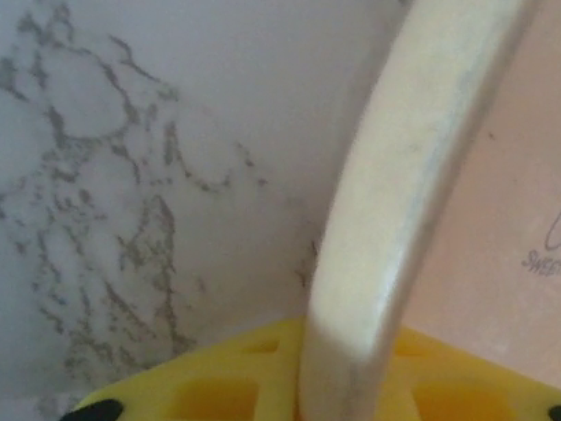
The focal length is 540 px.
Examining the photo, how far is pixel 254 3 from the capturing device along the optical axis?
0.073 m

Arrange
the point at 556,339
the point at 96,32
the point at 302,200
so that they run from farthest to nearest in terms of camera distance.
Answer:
the point at 556,339 → the point at 302,200 → the point at 96,32

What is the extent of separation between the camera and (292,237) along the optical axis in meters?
0.094

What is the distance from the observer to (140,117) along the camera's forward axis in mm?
73

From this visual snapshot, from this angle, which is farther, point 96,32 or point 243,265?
point 243,265

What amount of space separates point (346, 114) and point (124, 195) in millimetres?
37

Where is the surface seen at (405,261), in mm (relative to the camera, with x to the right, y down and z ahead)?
(13, 5, 54)

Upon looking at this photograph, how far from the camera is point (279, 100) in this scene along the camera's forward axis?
8.1 cm

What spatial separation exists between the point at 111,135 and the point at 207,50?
17mm

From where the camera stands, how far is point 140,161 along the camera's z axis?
76mm

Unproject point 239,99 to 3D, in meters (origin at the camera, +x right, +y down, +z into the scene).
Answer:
(-0.006, -0.016, 0.078)

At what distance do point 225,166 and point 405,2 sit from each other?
3.9 centimetres

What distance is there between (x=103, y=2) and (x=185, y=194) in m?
0.029

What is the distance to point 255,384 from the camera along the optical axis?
0.072 m

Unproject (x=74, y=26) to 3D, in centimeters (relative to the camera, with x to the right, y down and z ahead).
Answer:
(-2.4, -2.2, 6.4)

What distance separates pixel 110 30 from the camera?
67mm

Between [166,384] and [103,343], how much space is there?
0.058 ft

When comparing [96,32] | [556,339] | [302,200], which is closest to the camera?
[96,32]

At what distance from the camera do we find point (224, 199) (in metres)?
0.084

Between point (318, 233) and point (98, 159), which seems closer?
point (98, 159)

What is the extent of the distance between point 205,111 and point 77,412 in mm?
41

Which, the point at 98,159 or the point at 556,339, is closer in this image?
the point at 98,159

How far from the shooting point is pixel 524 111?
9.8 cm
